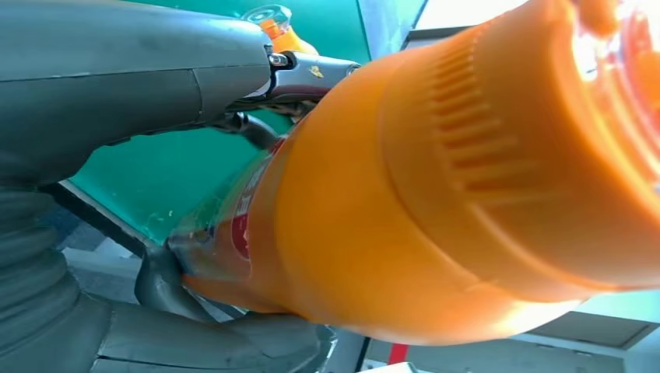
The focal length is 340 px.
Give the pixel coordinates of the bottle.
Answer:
(437, 210)

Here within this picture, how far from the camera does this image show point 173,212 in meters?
0.336
